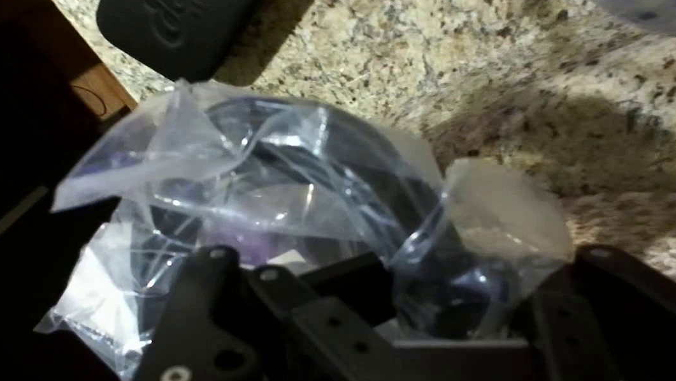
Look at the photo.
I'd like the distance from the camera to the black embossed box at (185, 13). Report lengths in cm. ~38.4 cm
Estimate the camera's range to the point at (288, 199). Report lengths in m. ~0.148 m
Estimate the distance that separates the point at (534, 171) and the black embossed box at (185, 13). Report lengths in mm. ~296 mm
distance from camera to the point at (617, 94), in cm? ~27.4 cm
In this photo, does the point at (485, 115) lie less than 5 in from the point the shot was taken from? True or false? False
